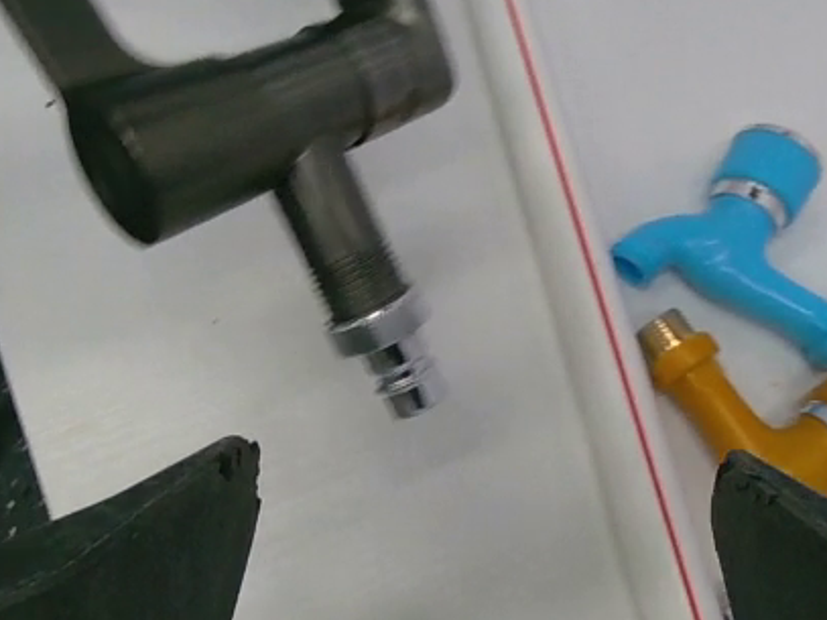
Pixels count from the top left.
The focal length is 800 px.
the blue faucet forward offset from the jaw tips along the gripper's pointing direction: 170 mm
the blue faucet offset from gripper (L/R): 107 mm right
